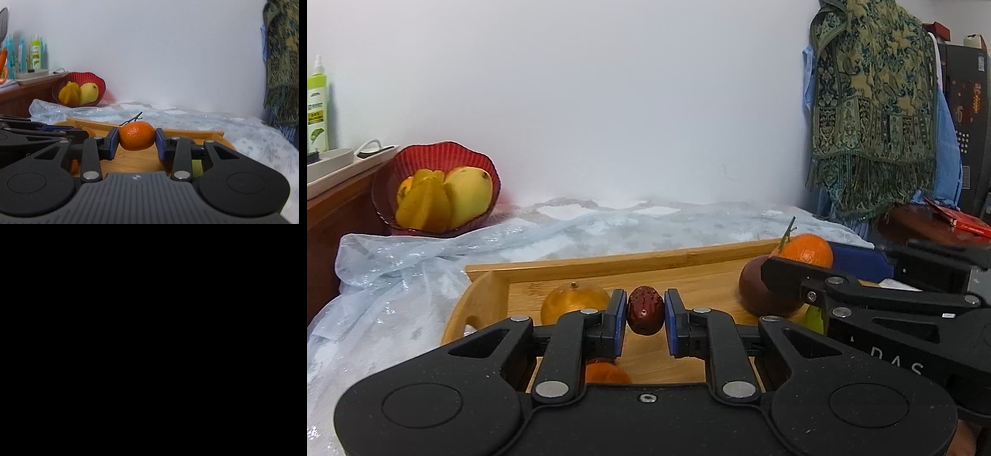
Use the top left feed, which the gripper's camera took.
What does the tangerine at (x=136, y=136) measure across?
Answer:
about 3.3 cm
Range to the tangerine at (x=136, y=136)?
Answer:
about 12.9 cm
